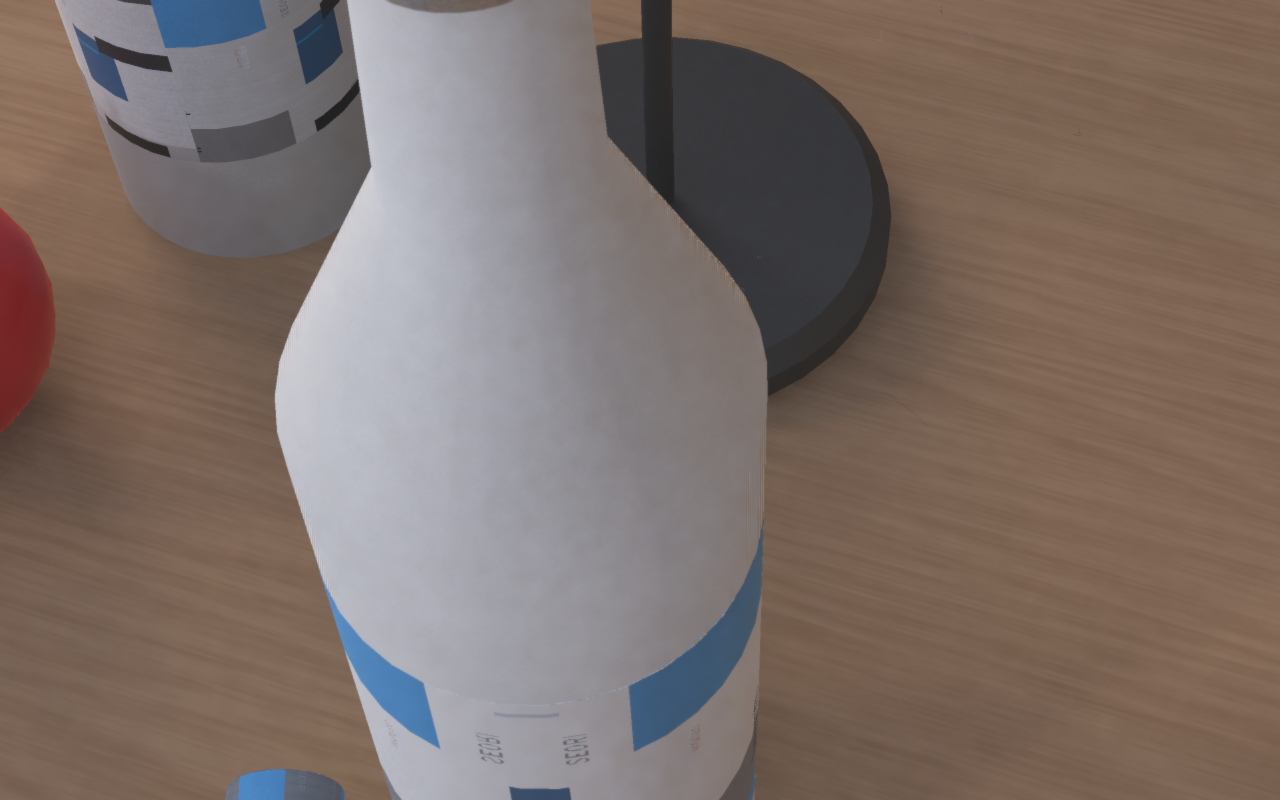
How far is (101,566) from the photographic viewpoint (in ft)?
1.769

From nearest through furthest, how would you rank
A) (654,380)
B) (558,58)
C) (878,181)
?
(558,58) < (654,380) < (878,181)

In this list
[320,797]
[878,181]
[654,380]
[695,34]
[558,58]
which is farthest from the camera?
[695,34]

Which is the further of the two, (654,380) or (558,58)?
(654,380)

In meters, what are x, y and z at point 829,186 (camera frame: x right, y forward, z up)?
(0.049, 0.573, 0.055)

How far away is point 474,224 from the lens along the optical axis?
28.3cm

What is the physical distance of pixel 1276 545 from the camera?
0.532 meters

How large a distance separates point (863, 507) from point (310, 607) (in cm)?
13.6

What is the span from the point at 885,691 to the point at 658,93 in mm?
152

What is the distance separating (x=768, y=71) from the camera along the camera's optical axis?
59.5 centimetres

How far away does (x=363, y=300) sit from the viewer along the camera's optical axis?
0.304m

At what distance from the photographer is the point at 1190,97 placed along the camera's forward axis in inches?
23.98

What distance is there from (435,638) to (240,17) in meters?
0.227

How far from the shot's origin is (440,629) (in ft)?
1.094

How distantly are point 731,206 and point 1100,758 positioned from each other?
16.8 centimetres

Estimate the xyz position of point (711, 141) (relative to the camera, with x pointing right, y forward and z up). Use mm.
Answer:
(19, 583, 68)

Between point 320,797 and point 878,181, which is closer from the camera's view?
point 320,797

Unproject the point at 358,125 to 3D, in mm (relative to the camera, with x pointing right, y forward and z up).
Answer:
(-73, 574, 71)

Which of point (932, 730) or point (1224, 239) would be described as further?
point (1224, 239)

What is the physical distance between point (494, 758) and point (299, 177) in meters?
0.239

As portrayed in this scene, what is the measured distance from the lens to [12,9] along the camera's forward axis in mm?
641

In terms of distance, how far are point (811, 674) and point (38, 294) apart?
0.676 ft

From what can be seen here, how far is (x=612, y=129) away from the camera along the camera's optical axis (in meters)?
0.586
